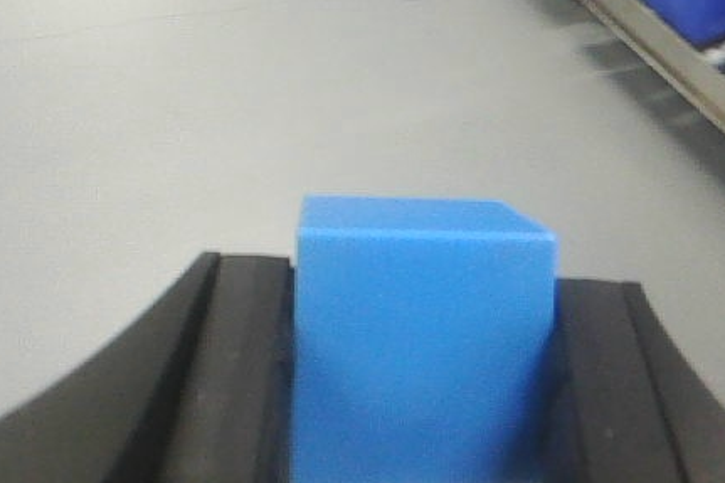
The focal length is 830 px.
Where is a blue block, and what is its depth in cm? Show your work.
Location: (424, 297)
Edge pixels: (297, 342), (546, 349)
Apparent size = √((546 - 297)² + (349 - 342)²) = 249 px
Actual size ≈ 3.3 cm
Distance = focal length × actual size / apparent size = 830 × 3.3 / 249 = 11.0 cm
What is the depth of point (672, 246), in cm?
140.2
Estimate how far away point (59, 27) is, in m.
1.423
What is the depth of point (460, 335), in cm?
11.0
